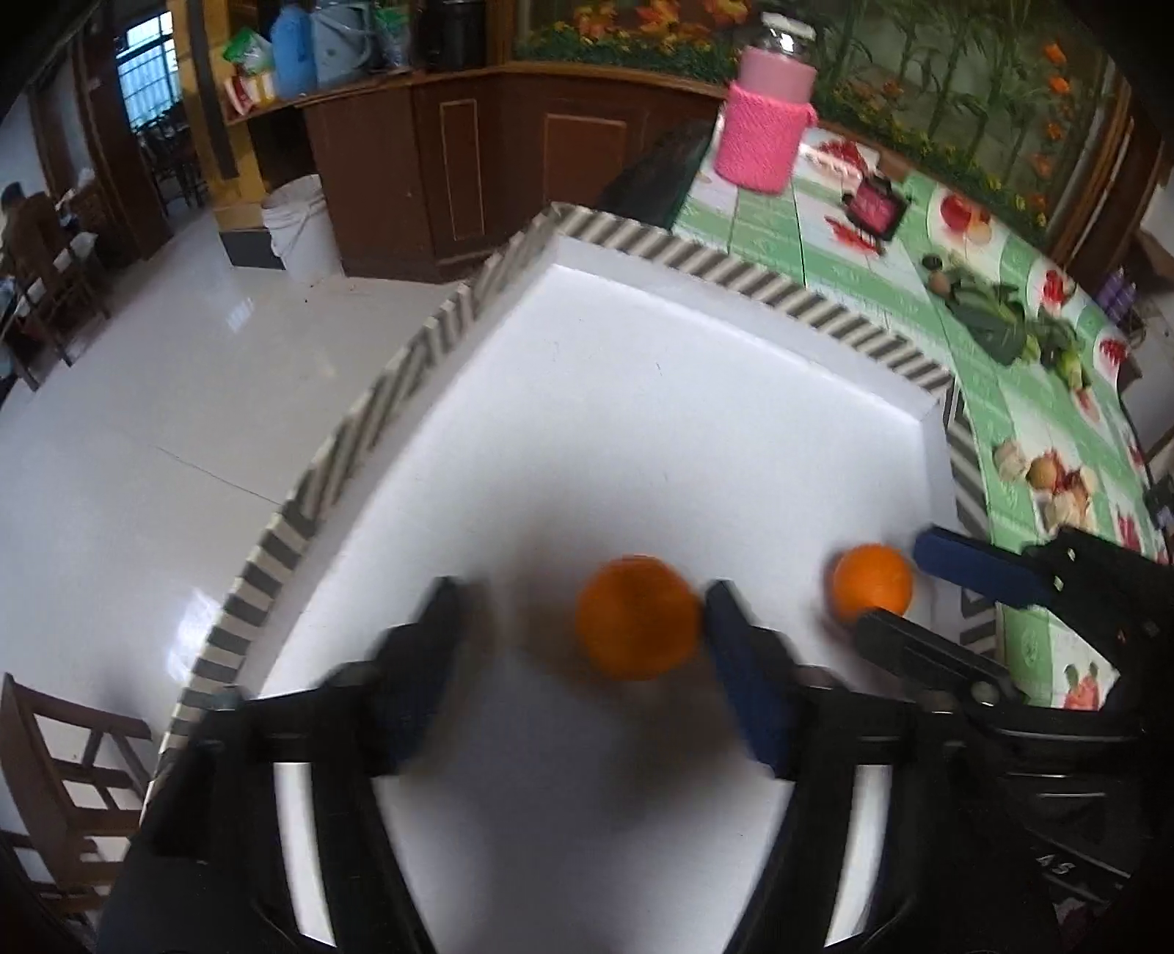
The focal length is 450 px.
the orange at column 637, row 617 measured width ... 3.2 cm
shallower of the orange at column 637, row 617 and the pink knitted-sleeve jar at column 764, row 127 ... the orange
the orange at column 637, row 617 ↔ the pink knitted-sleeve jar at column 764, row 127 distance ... 41.6 cm
